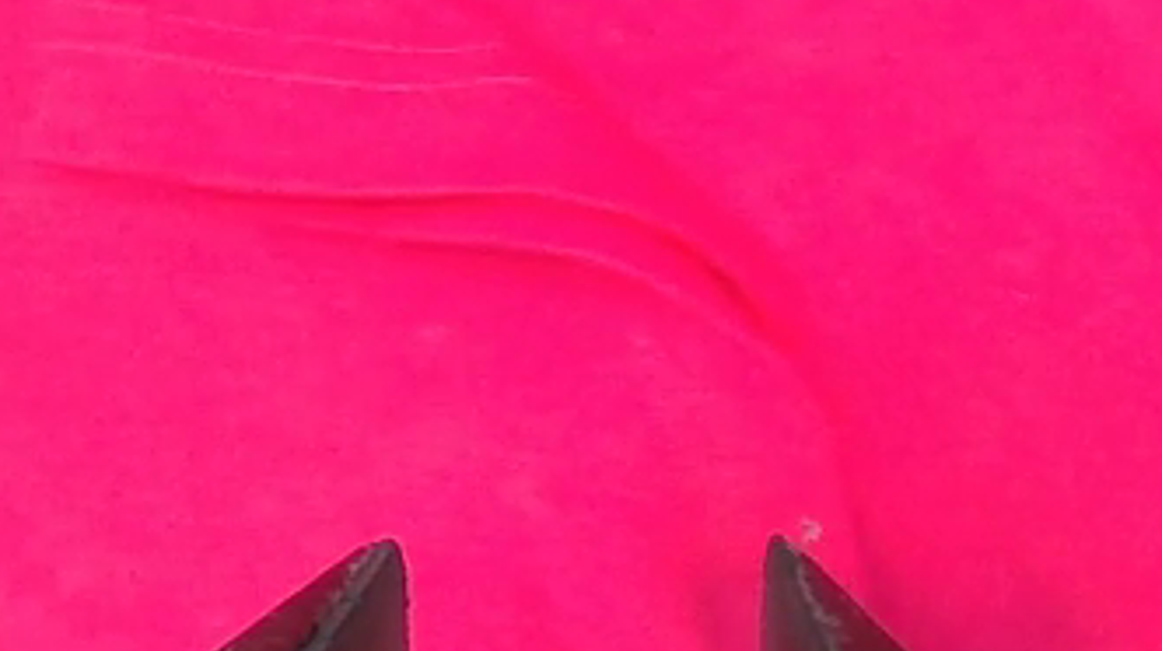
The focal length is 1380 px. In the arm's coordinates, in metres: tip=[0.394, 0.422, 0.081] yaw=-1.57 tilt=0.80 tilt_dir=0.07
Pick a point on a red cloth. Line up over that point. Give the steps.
Red cloth: at (173, 85)
Spot straight below the gripper: (626, 503)
Offset right in the image ≈ -0.068 m
Offset up in the image ≈ 0.063 m
Image right, in the arm's axes = (cos(yaw), sin(yaw)) = (cos(-1.57), sin(-1.57)) = (0.001, -1.000)
Image up, in the arm's axes = (-sin(yaw), cos(yaw)) = (1.000, 0.001)
Move = offset right × image right + offset up × image up = -0.068 × (0.001, -1.000) + 0.063 × (1.000, 0.001) = (0.063, 0.068) m
Goal = tip + move = (0.394, 0.422) + (0.063, 0.068) = (0.457, 0.490) m
Distance to move = √(0.063² + 0.068²) = 0.093 m
Lined up before moving (within 0.02 m)? 0.093 ≥ 0.02, so no
